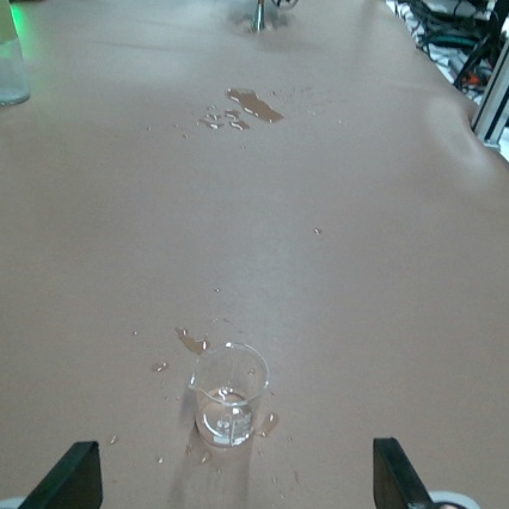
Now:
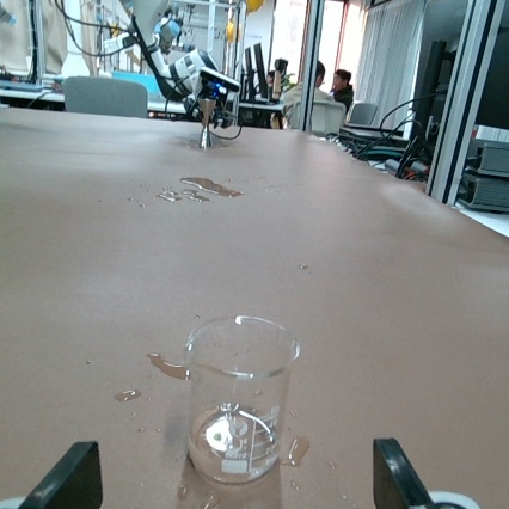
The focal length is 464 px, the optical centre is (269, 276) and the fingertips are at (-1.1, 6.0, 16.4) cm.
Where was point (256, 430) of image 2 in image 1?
[237, 416]
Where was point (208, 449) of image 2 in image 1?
[206, 426]
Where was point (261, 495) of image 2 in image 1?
[237, 457]
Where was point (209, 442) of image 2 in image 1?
[206, 423]
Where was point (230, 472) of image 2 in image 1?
[218, 442]
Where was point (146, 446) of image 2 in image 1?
[168, 411]
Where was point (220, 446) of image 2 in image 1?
[211, 429]
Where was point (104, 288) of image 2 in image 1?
[145, 251]
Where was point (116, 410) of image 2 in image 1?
[149, 379]
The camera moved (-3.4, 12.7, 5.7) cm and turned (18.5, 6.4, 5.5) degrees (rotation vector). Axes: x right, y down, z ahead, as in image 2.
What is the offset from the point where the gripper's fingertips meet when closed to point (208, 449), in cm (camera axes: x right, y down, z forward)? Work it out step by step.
In image 1: (206, 426)
Lens distortion: small
Without the rotation = (206, 426) rotated by (-18.5, -6.4, -5.5) degrees = (161, 634)
Disparity in y = 634 - 449 = 185 px
Pixels from centre = 634 - 276 = 358 px
Depth = (focal length * move down - pixels from centre * move ahead) / disparity = (464 * 12.7 - 358 * 5.7) / 185 = (5892.8 - 2040.6) / 185 = 3852.2 / 185 = 20.8 cm
Right of the camera = (x - centre x) * depth / focal length = (208 - 269) * 20.8 / 464 = -2.7 cm
Down from the camera = (y - centre y) * depth / focal length = (449 - 276) * 20.8 / 464 = 7.8 cm
Offset = (right, down, depth) - fingertips = (-2.7, 7.8, 20.8) - (-1.1, 6.0, 16.4) = (-1.6, 1.8, 4.4) cm
Would closing now pinch that exact spot? no
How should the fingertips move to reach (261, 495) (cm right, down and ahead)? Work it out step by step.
In image 1: (237, 457)
Lens distortion: small
Without the rotation = (237, 457) rotated by (-18.5, -6.4, -5.5) degrees = (201, 673)
Disparity in y = 673 - 495 = 178 px
Pixels from centre = 673 - 276 = 397 px
Depth = (focal length * move down - pixels from centre * move ahead) / disparity = (464 * 12.7 - 397 * 5.7) / 178 = (5892.8 - 2262.9) / 178 = 3629.9 / 178 = 20.4 cm
Right of the camera = (x - centre x) * depth / focal length = (261 - 269) * 20.4 / 464 = -0.4 cm
Down from the camera = (y - centre y) * depth / focal length = (495 - 276) * 20.4 / 464 = 9.6 cm
Offset = (right, down, depth) - fingertips = (-0.4, 9.6, 20.4) - (-1.1, 6.0, 16.4) = (0.7, 3.6, 4.0) cm
Would closing now pinch that exact spot? no
